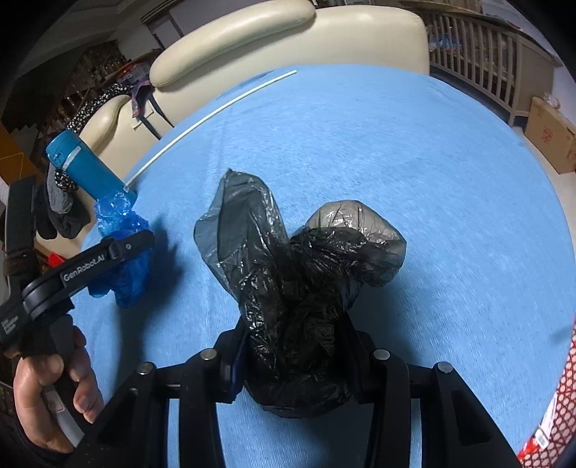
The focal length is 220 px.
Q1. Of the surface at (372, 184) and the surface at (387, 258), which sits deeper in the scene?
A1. the surface at (372, 184)

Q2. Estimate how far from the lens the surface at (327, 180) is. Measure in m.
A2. 0.199 m

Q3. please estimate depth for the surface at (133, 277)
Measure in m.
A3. 0.166 m

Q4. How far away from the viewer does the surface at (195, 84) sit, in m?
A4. 0.483 m

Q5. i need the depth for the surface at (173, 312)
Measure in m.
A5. 0.185 m

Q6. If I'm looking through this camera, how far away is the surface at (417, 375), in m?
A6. 0.064 m

